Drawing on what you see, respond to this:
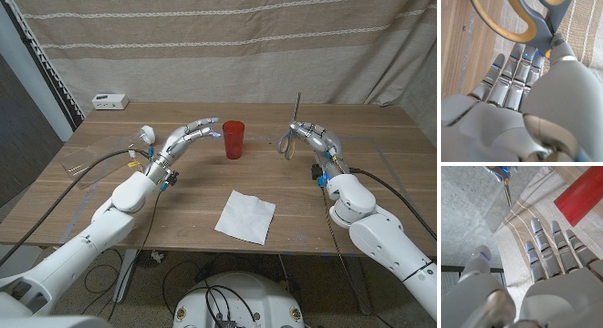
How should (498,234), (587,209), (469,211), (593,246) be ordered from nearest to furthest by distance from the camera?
1. (587,209)
2. (593,246)
3. (469,211)
4. (498,234)

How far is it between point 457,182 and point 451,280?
3.390 ft

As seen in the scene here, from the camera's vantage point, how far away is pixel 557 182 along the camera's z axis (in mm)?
740

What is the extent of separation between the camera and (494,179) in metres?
0.874

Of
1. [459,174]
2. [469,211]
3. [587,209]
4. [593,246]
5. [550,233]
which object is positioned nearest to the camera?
[587,209]

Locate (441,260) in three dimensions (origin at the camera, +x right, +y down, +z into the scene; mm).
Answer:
(-897, 148, 1374)

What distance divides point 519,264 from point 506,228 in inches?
16.94

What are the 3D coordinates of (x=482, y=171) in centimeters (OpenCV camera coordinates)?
(-27.6, -50.2, 82.2)

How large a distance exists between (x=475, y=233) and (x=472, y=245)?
181 mm

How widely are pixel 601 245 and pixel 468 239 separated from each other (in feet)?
4.125

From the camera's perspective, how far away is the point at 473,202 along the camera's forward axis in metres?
0.969

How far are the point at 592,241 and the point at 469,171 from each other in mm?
920

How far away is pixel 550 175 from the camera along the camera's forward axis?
30.90 inches

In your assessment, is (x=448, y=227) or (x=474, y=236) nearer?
(x=448, y=227)

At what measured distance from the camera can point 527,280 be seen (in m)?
0.728

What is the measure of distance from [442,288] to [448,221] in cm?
70.1

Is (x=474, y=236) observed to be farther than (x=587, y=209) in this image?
Yes

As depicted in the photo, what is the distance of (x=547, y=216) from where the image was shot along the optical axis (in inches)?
28.33

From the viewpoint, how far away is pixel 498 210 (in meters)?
1.085

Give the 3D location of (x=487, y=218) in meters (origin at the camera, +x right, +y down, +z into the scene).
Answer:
(-0.332, -0.261, 1.124)

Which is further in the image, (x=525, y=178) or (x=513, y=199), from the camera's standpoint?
(x=513, y=199)

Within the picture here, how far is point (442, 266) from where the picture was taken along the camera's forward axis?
1429 millimetres

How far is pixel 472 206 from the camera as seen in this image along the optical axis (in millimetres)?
994
